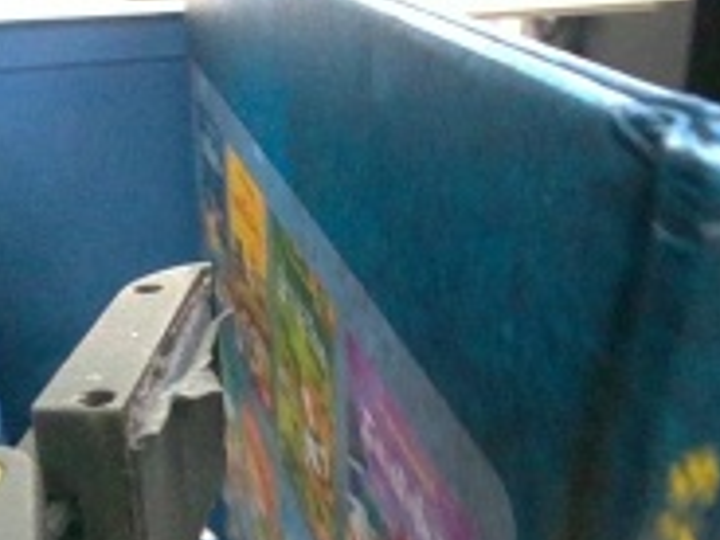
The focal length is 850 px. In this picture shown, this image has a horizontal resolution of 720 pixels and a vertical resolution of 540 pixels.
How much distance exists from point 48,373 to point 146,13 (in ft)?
0.379

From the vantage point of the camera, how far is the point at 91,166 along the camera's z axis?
9.90 inches

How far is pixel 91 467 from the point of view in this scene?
0.078 m

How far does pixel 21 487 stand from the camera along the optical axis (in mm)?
70

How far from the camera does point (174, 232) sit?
0.881 feet

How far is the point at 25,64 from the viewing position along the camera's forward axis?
236 millimetres

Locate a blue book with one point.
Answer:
(467, 268)

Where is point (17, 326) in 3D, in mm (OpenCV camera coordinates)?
(-106, 18, 262)

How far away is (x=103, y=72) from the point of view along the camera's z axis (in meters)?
0.243

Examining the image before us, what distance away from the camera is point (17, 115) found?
240mm

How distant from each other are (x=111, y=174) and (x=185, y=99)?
0.102 ft

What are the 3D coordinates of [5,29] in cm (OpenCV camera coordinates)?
(-9.4, -6.4, 23.2)

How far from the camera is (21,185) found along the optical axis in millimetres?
247

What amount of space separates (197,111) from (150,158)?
2.5 cm
